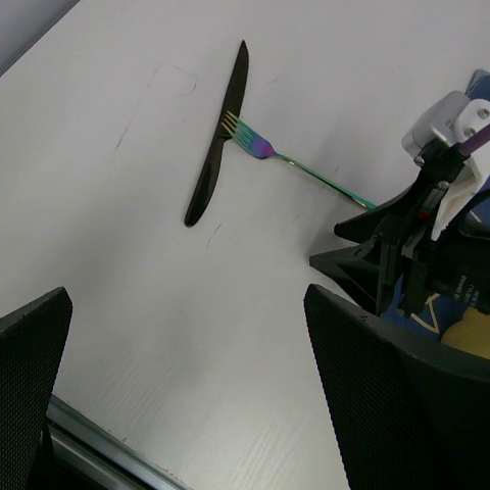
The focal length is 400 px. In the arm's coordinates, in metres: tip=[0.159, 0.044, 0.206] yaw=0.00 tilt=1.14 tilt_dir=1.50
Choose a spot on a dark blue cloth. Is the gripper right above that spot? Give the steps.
Dark blue cloth: at (443, 311)
Where the gripper would land: (155, 327)
Gap right in the image ≈ 0.278 m
Gap up in the image ≈ 0.015 m
Image right, in the arm's axes = (cos(yaw), sin(yaw)) = (cos(0.00), sin(0.00)) = (1.000, 0.000)
Image up, in the arm's axes = (-sin(yaw), cos(yaw)) = (0.000, 1.000)
Move = gap right · image right + gap up · image up = 0.278 · (1.000, 0.000) + 0.015 · (0.000, 1.000) = (0.278, 0.015) m
New position = tip + move = (0.159, 0.044) + (0.278, 0.015) = (0.437, 0.059) m
Distance to move = √(0.278² + 0.015²) = 0.278 m
Lined up (within 0.02 m)? 0.278 ≥ 0.02, so no
